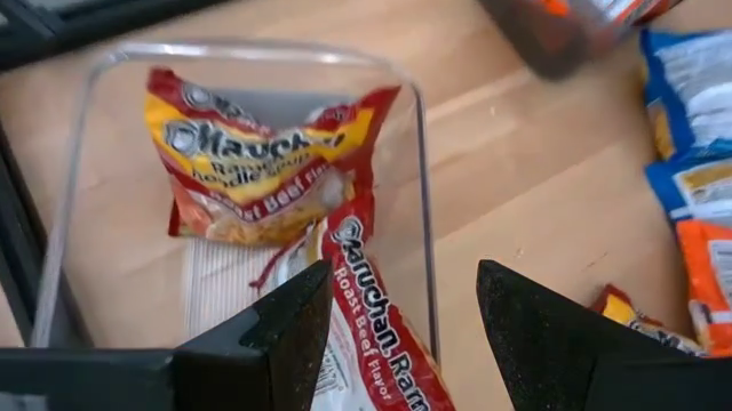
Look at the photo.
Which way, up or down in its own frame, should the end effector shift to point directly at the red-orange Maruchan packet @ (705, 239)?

down

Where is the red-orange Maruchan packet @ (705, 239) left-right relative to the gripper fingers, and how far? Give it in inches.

right by 9.8

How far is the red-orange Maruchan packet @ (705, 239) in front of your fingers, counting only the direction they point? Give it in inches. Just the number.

6.4

